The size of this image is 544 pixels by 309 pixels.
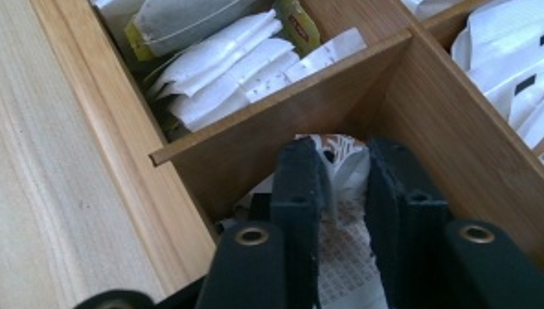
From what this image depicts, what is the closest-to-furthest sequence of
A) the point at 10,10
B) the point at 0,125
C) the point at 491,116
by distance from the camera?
1. the point at 491,116
2. the point at 0,125
3. the point at 10,10

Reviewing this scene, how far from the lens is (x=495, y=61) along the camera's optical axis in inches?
4.19

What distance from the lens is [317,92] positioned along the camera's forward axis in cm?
9.9

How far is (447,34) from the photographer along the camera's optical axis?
0.105m

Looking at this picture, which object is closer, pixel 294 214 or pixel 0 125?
pixel 294 214

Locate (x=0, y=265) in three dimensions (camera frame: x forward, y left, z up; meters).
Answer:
(0.153, 0.097, -0.040)

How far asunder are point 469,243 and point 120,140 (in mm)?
72

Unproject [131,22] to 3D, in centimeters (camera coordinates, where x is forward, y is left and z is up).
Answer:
(12.0, 4.1, 3.9)

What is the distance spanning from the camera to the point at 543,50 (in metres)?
0.109

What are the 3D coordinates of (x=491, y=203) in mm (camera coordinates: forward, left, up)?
(101, -58, -13)

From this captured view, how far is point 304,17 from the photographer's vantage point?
0.140 m

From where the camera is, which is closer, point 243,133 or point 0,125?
point 243,133

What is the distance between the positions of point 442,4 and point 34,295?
16.5 centimetres

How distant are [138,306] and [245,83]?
0.237 ft

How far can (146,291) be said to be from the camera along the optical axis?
14.8 centimetres

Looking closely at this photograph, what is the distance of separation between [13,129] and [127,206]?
0.389 ft

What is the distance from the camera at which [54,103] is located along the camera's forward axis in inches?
6.98

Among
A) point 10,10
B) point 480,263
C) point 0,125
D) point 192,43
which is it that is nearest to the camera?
point 480,263

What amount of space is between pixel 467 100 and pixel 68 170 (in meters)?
0.149

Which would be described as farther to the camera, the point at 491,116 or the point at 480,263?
the point at 491,116

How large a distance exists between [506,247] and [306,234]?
0.034 metres

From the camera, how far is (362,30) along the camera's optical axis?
0.118 meters

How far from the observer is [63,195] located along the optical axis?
16.2 cm
